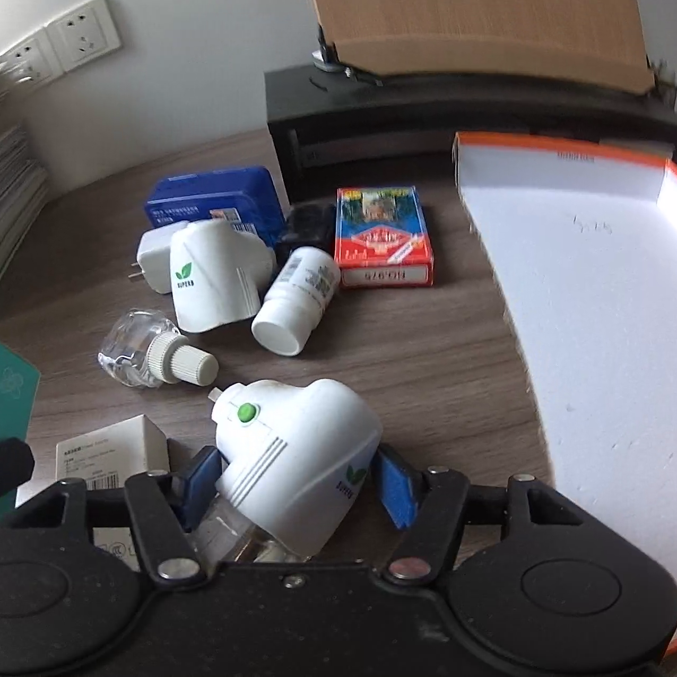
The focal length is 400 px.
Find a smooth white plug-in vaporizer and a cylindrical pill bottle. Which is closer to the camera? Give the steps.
Smooth white plug-in vaporizer: at (297, 460), depth ≈ 11.2 cm
Cylindrical pill bottle: at (297, 311), depth ≈ 19.7 cm
Compare the depths: 11.2 < 19.7
Closer: smooth white plug-in vaporizer
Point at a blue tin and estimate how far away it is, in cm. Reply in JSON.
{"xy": [218, 197], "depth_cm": 23.4}
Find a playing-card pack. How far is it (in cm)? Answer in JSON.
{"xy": [382, 236], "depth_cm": 23.2}
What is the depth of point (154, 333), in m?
0.21
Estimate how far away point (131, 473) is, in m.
0.16
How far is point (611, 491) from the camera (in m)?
0.13
